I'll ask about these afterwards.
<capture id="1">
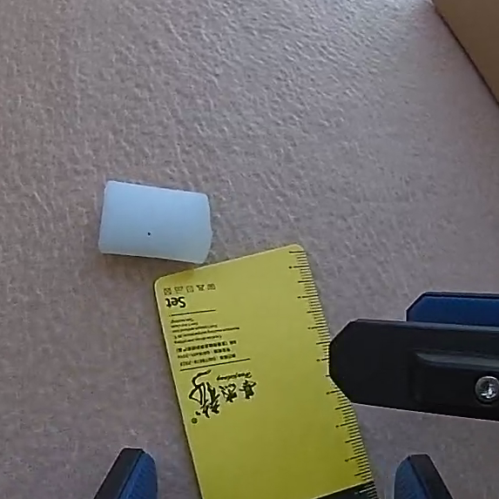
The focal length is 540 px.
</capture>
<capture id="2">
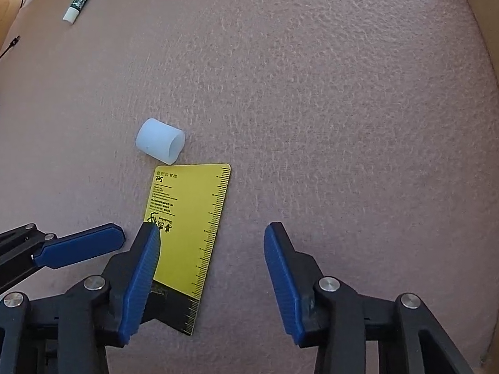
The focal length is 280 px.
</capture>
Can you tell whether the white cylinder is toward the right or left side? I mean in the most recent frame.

Left.

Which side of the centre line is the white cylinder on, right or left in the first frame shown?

Left.

